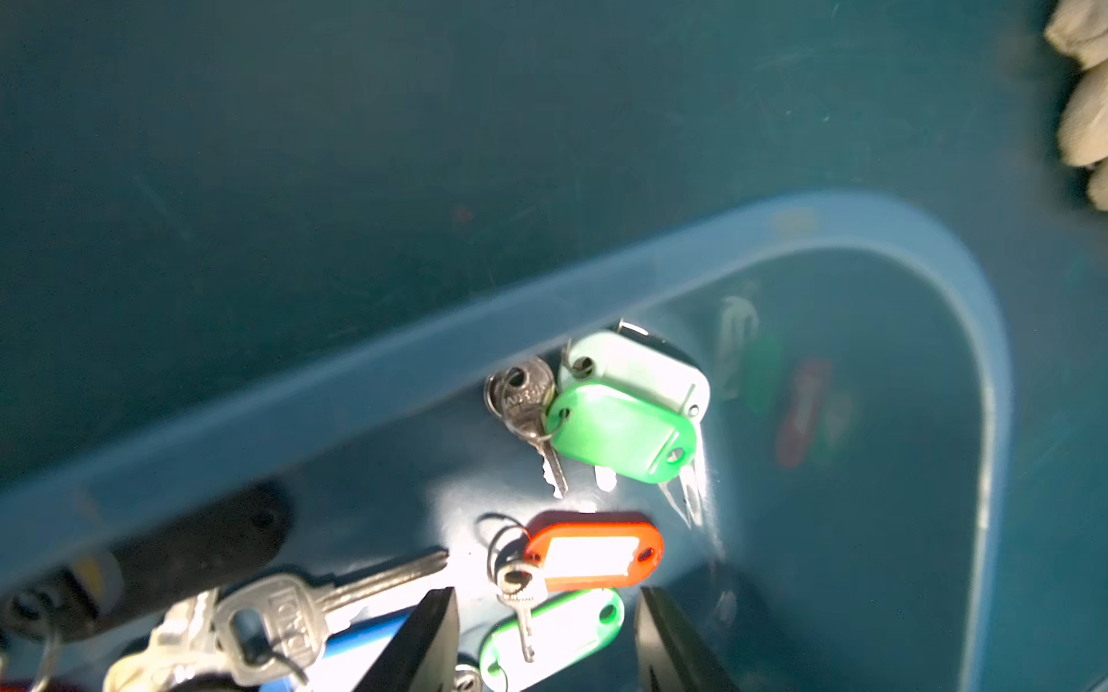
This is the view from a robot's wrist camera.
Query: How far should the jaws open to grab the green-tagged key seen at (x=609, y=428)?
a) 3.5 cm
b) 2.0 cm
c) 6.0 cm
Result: b
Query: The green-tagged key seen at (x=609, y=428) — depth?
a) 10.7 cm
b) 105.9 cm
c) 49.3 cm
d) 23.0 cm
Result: a
